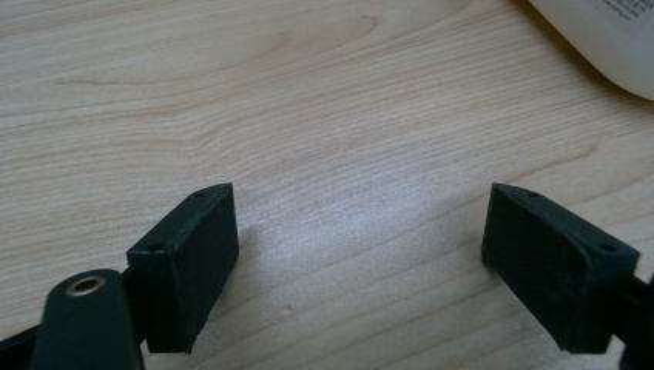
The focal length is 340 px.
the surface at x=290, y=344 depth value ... 9 cm
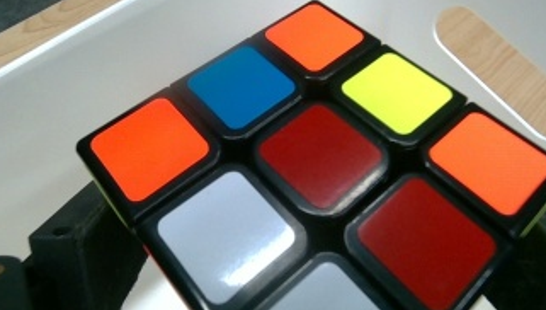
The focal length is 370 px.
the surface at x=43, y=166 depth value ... 13 cm
